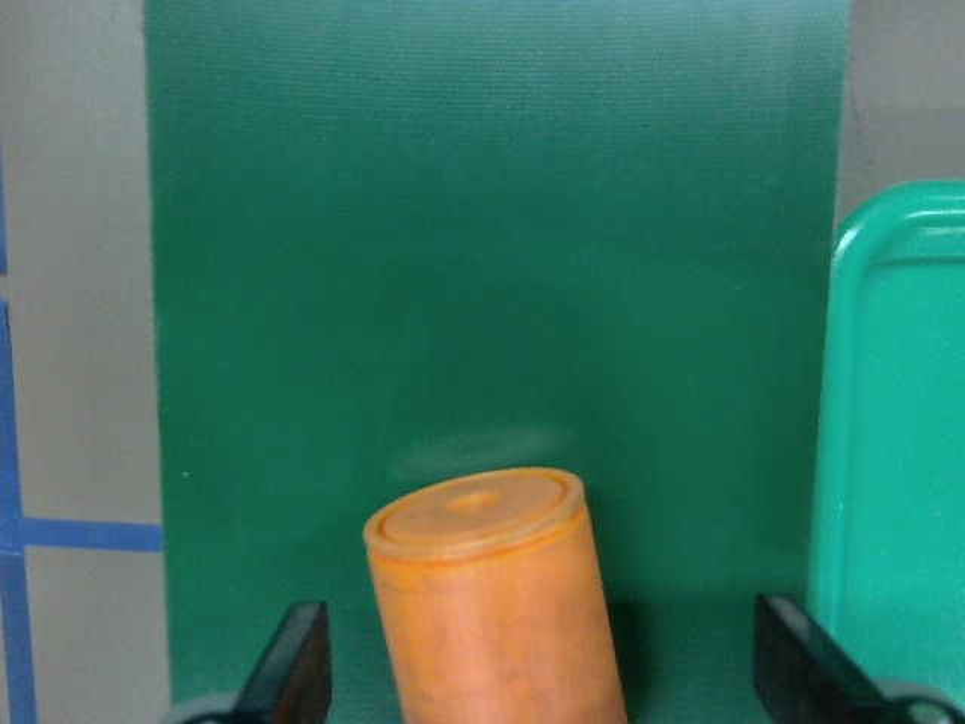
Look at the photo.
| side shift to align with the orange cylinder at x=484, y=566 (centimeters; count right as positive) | -1.2 |
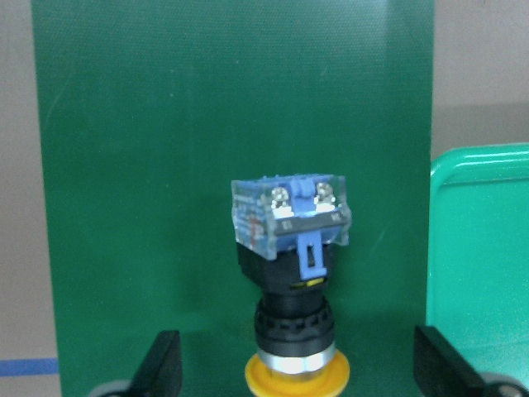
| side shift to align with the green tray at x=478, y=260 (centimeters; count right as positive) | +11.9 |
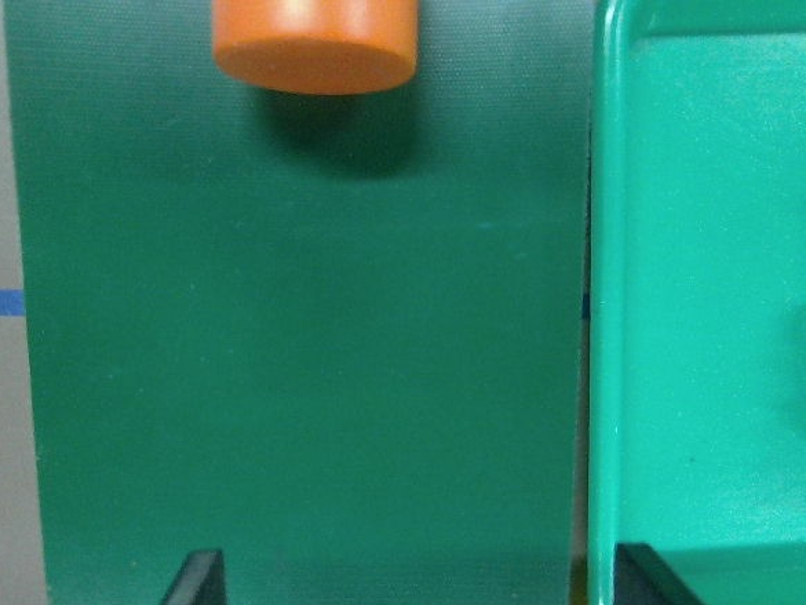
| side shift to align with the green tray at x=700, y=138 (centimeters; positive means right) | +11.1 |
